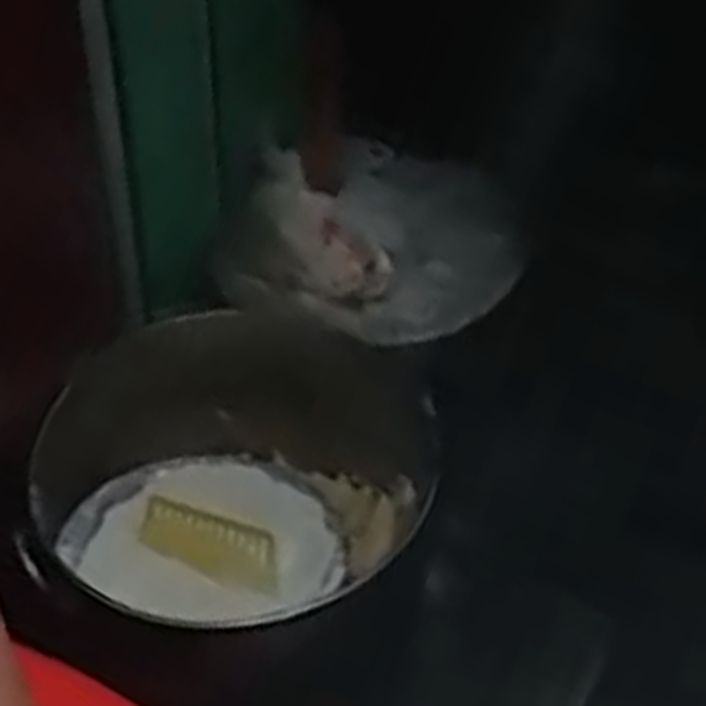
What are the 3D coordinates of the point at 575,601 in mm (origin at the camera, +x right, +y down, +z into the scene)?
(273, 305, 1687)

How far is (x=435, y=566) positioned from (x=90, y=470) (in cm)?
43.6

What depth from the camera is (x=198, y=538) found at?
143.9 cm

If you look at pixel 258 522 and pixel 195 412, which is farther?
pixel 195 412

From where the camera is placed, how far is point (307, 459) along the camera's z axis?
1635 millimetres

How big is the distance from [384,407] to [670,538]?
440 mm

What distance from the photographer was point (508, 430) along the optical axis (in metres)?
1.68

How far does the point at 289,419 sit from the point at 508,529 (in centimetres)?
31.7

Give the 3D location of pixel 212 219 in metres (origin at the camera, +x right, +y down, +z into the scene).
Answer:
(-0.172, -0.163, 1.738)

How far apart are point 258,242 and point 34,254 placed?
423 mm

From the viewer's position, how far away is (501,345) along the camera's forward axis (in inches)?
64.83

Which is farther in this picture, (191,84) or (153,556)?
(191,84)

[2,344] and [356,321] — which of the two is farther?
[356,321]

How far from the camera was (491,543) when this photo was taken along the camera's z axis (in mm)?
1701

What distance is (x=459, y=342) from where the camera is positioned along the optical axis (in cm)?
166.1

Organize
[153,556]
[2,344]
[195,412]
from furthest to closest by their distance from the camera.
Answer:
[195,412], [153,556], [2,344]

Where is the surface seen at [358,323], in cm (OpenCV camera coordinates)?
(0.6, -3.4, 162.9)

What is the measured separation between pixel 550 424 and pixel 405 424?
0.26 meters

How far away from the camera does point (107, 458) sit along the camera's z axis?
169.2cm

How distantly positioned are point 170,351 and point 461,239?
44.3 cm

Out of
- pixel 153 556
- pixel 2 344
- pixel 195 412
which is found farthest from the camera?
pixel 195 412

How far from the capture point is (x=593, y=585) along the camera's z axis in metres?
1.69

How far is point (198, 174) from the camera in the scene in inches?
68.62
